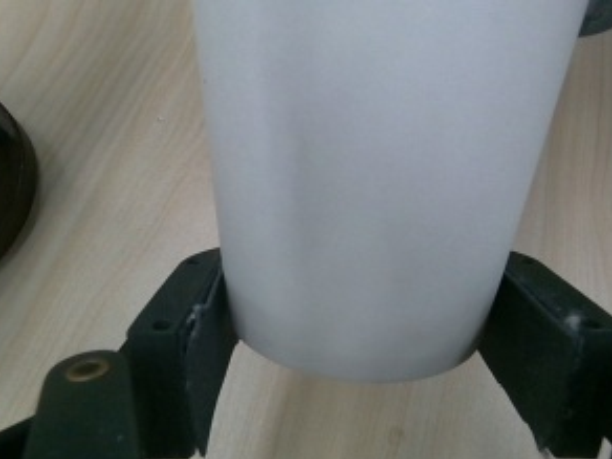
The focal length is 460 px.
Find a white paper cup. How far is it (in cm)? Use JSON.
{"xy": [382, 99], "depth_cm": 5.4}
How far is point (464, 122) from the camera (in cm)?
5.7
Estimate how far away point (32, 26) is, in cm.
21.7
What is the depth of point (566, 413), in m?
0.072
